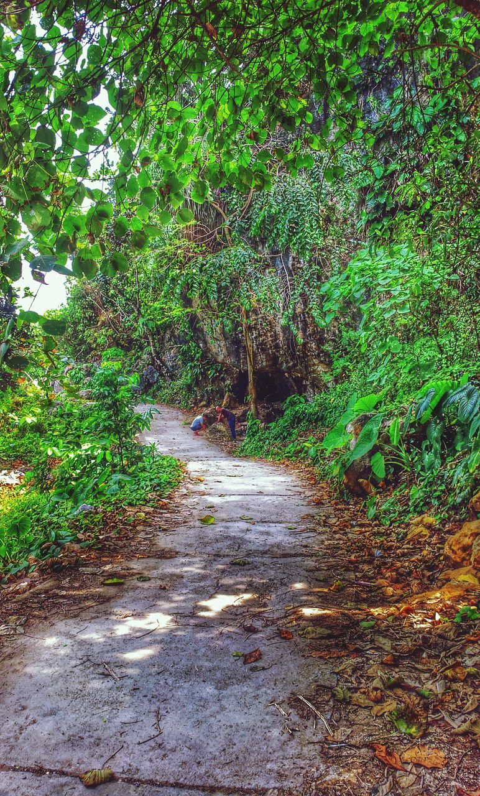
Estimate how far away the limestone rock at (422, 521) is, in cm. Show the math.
Edge pixels: (410, 521), (436, 523)
True size ≈ 23.8 cm
Size in the image = √((436 - 410)² + (523 - 521)²) = 26 px
Focal length ≈ 450 px
Distance from the camera = focal length × true size / size in the image = 450 × 23.8 / 26 = 411.9 cm
